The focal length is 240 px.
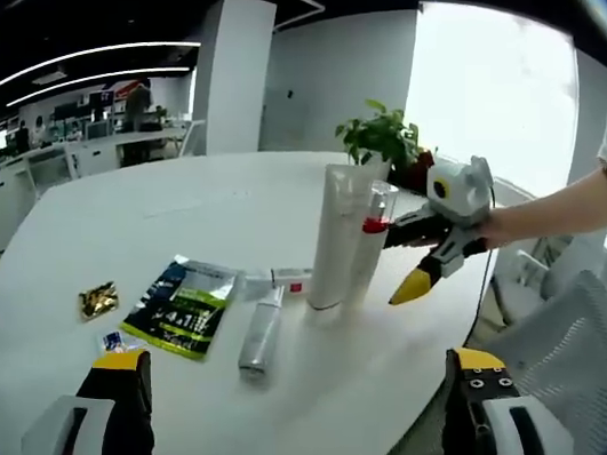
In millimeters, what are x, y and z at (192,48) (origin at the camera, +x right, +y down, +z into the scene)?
(-2529, -4241, 4052)

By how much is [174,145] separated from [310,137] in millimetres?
1938

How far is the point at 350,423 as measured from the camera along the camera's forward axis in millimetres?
163

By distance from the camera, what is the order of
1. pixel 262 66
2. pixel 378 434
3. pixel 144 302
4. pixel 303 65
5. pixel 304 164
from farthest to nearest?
pixel 303 65 → pixel 262 66 → pixel 304 164 → pixel 144 302 → pixel 378 434

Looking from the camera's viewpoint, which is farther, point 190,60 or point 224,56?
point 190,60

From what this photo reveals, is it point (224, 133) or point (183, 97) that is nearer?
point (224, 133)

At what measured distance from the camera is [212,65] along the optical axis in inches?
85.44

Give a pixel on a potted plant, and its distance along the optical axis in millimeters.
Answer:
[385,136], 878 millimeters

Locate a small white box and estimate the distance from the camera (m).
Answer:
(284, 280), 0.304 m

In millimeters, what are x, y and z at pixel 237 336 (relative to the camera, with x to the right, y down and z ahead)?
(-73, 120, 241)

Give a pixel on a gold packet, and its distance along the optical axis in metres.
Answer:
(98, 300), 0.230 metres

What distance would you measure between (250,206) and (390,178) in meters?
0.735

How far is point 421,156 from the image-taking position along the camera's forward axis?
0.946 m

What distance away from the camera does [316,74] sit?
2.788 m

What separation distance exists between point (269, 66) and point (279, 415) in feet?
14.058

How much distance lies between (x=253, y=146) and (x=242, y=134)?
23.9 centimetres

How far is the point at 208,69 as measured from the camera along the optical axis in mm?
2238

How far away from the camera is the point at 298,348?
0.786ft

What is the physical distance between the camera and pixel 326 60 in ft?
8.589

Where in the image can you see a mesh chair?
(568, 346)

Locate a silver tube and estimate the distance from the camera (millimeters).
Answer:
(261,332), 221 millimeters

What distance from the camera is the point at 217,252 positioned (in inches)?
14.99

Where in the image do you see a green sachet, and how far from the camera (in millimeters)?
(181, 308), 259 millimeters
